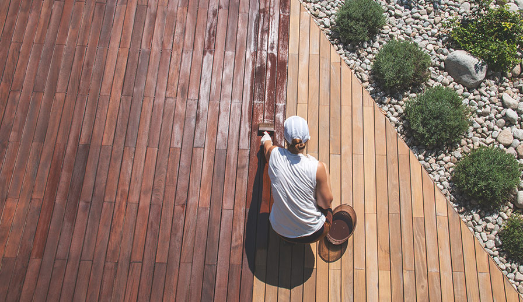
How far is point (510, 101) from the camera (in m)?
3.830
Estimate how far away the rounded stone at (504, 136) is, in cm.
373.2
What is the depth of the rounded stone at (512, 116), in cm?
378.7
